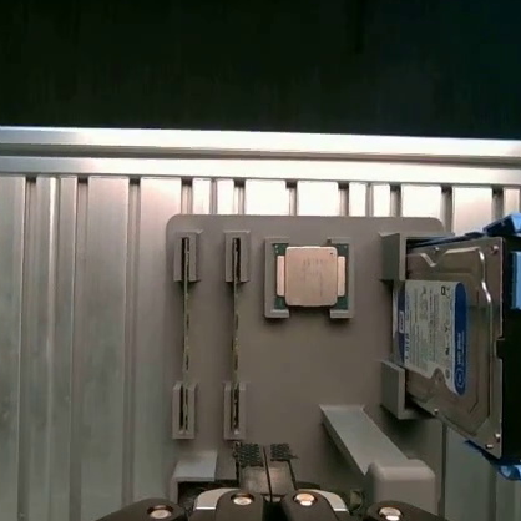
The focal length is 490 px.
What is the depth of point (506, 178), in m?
0.377
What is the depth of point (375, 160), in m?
0.378
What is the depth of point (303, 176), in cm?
37.6
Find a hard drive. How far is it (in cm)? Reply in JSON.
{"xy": [469, 315], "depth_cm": 24.5}
